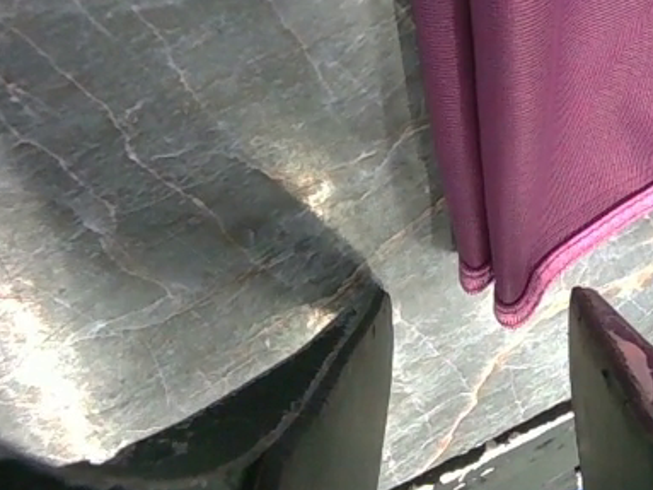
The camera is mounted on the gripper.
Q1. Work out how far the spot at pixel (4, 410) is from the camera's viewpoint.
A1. roughly 13.2 centimeters

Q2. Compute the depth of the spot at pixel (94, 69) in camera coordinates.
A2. roughly 10.1 centimeters

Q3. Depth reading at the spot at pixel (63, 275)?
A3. roughly 12.0 centimeters

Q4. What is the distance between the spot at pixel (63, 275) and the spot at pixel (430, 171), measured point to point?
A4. roughly 6.2 centimeters

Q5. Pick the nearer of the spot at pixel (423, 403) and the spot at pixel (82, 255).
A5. the spot at pixel (82, 255)

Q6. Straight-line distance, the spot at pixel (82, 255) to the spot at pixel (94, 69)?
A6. roughly 3.0 centimeters

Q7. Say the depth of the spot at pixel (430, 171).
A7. roughly 13.5 centimeters

